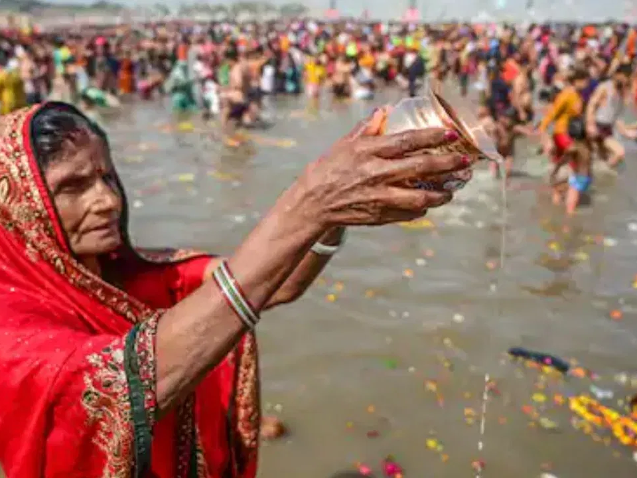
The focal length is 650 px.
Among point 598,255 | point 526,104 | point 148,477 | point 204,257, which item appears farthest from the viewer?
point 526,104

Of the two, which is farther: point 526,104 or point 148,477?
point 526,104

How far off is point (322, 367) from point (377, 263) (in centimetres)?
219

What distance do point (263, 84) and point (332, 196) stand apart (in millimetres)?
18884

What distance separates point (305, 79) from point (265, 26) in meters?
41.9

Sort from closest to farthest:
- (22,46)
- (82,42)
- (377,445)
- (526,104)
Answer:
(377,445) → (526,104) → (22,46) → (82,42)

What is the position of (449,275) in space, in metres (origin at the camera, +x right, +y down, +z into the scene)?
(1.27, 0.36, 6.37)

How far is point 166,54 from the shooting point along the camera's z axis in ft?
78.8

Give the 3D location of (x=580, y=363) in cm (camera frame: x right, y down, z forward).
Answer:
(189, 90, 481)

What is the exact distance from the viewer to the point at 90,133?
1.85 meters

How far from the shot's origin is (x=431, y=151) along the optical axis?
1254 mm

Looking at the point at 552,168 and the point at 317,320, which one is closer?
the point at 317,320

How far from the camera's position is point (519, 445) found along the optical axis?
385 cm

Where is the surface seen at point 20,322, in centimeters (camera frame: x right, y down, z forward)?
(-73, 21, 154)

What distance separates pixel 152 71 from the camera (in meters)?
22.0

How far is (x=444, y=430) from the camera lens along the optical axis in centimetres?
399

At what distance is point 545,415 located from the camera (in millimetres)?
4151

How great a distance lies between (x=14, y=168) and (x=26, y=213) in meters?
0.13

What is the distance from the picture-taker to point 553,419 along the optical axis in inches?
162

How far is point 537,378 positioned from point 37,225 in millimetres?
3774

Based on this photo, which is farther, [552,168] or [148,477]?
[552,168]

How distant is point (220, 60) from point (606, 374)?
67.7ft

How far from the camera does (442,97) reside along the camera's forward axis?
54.8 inches
